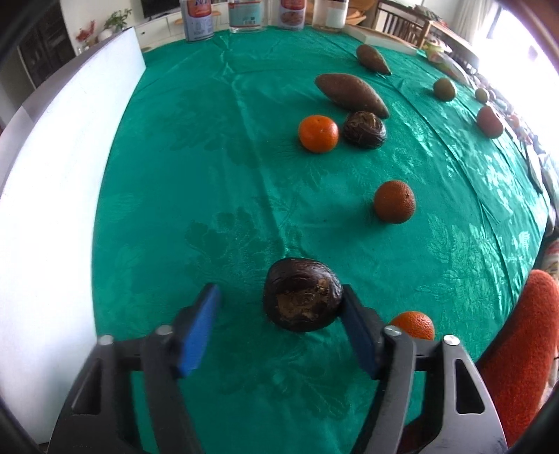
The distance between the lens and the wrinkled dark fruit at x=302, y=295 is 0.100 m.
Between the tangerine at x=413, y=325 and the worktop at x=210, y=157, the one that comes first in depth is the tangerine.
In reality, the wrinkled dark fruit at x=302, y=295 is 0.040 m wide.
